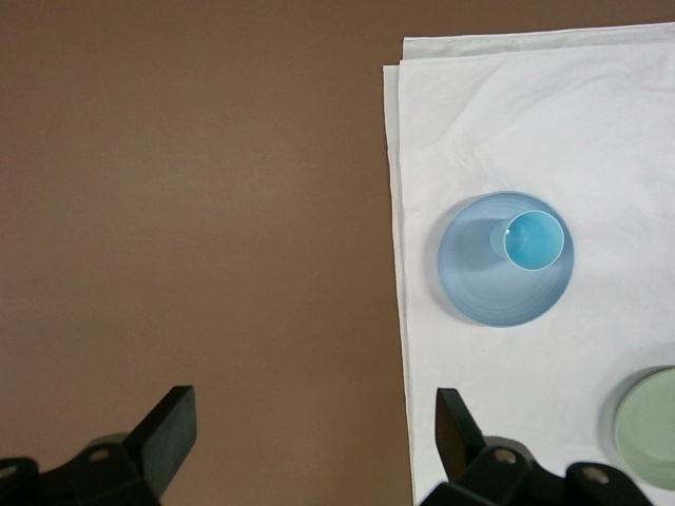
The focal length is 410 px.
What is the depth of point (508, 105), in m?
0.578
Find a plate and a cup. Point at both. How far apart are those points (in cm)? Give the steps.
Plate: at (498, 294), depth ≈ 60.6 cm
Cup: at (528, 237), depth ≈ 57.4 cm
Offset in the image plane ≈ 8.9 cm
Depth offset = 60.6 − 57.4 = 3.2 cm
Distance = √(offset in the image plane² + depth offset²) = √(8.9² + 3.2²) = 9.5 cm
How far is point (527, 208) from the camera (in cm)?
58.9
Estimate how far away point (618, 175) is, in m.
0.585
